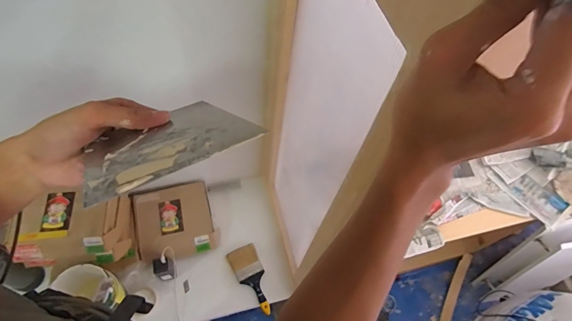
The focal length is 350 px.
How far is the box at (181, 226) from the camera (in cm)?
131.8
